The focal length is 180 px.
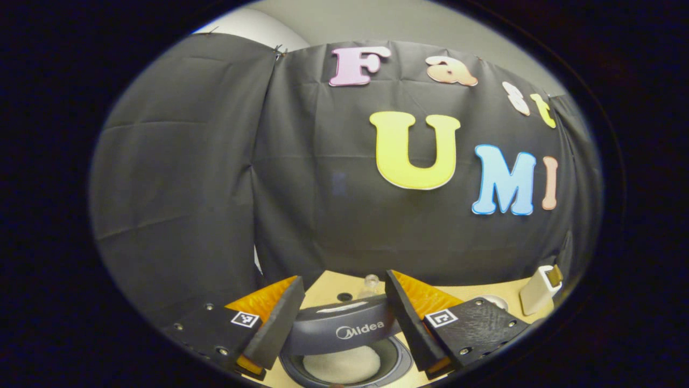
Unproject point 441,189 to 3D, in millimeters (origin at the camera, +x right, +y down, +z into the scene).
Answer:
(358, -36, 565)

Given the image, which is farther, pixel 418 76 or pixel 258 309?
pixel 418 76

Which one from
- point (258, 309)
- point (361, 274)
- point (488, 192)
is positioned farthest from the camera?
point (361, 274)

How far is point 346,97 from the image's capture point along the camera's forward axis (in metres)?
0.607

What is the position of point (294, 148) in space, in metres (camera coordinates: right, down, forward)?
(-0.210, -0.234, 0.668)

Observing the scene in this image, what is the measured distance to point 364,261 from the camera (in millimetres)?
690

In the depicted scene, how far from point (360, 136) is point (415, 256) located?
0.588 metres

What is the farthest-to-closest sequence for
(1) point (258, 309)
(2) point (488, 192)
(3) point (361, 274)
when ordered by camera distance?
(3) point (361, 274)
(2) point (488, 192)
(1) point (258, 309)

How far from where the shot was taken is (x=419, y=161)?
0.583 meters

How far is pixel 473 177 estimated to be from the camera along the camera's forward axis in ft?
1.695

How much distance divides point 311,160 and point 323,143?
0.094 m

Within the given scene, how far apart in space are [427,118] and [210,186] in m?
0.878

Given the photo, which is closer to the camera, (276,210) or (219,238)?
(219,238)

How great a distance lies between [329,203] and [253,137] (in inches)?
19.71

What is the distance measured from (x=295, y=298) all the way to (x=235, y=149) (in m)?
0.720

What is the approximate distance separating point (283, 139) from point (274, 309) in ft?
2.363

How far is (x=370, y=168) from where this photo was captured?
2.058 feet

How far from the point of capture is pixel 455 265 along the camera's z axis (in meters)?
0.586

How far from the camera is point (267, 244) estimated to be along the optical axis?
741 mm

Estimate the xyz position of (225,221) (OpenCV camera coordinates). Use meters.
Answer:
(-0.480, 0.106, 0.567)

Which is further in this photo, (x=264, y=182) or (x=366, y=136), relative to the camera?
(x=264, y=182)

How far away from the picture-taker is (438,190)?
56.9 cm

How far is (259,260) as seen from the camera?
0.767 m
